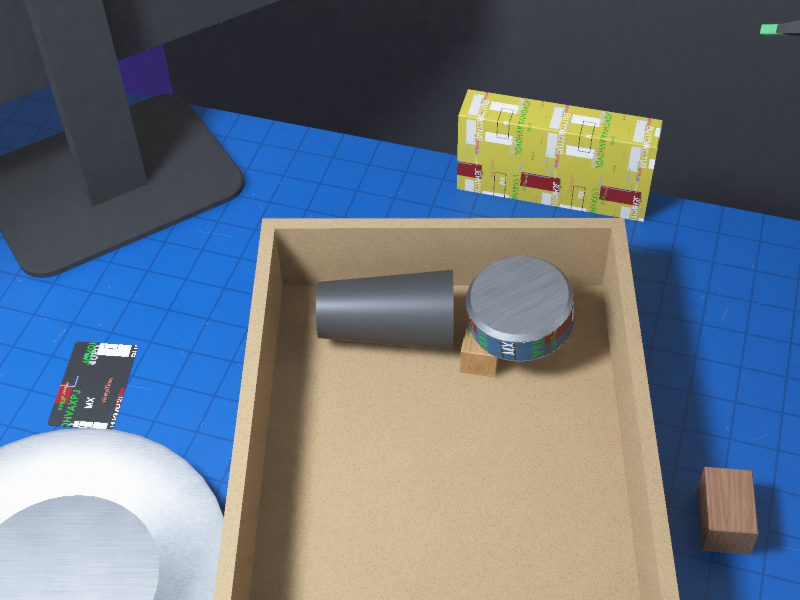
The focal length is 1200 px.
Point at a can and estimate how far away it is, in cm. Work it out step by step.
Pixel: (520, 308)
Edge pixels: (467, 308), (573, 308)
Span in pixels = 573 − 467 = 106 px
Actual span ≈ 8.2 cm
Depth = focal length × actual span / span in pixels = 1200 × 8.2 / 106 = 92.8 cm
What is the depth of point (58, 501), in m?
0.91
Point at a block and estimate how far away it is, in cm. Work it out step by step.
Pixel: (727, 510)
Edge pixels: (725, 468), (730, 552)
Span in pixels = √((730 − 725)² + (552 − 468)²) = 84 px
Actual span ≈ 6.0 cm
Depth = focal length × actual span / span in pixels = 1200 × 6.0 / 84 = 85.7 cm
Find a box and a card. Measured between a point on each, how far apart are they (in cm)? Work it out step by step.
Box: pixel (556, 154), depth ≈ 105.9 cm
Card: pixel (93, 385), depth ≈ 98.3 cm
Offset across the image ≈ 43.7 cm
Depth offset = 105.9 − 98.3 = 7.6 cm
Total distance = √(offset across the image² + depth offset²) = √(43.7² + 7.6²) = 44.4 cm
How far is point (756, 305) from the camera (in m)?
1.02
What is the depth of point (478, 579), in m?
0.86
